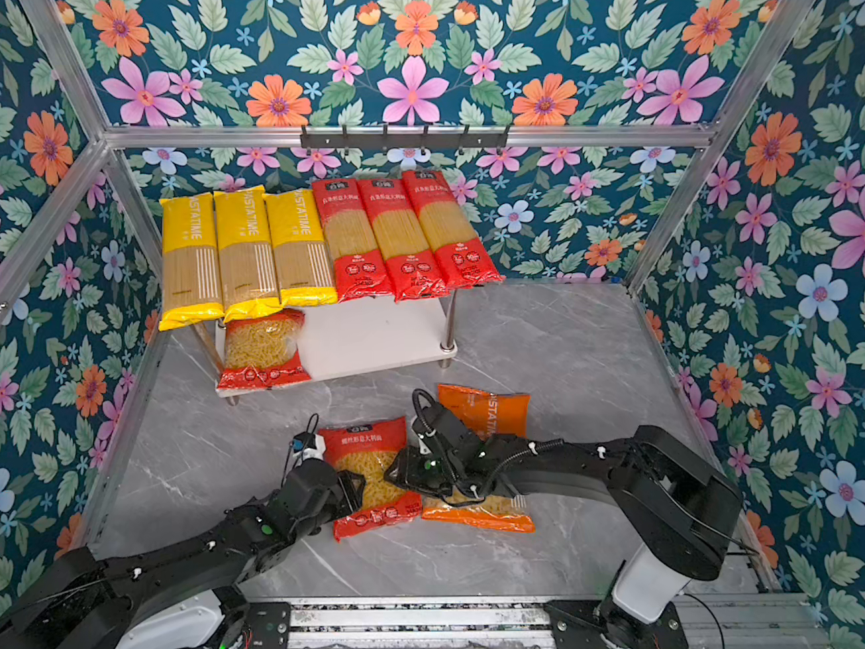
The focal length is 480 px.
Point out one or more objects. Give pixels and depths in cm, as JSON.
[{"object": "black hook rail", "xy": [344, 141], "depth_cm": 93.6}, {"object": "white two-tier shelf", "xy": [340, 340], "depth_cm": 102.4}]
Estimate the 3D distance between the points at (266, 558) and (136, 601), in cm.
18.2
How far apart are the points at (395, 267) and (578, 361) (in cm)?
57.2
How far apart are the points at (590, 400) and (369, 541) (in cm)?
54.3
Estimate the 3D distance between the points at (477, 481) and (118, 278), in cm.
87.5
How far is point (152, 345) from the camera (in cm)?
117.8
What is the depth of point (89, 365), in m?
0.96
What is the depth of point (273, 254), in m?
0.77
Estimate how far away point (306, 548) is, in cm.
84.3
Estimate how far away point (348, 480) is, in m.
0.79
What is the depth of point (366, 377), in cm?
105.2
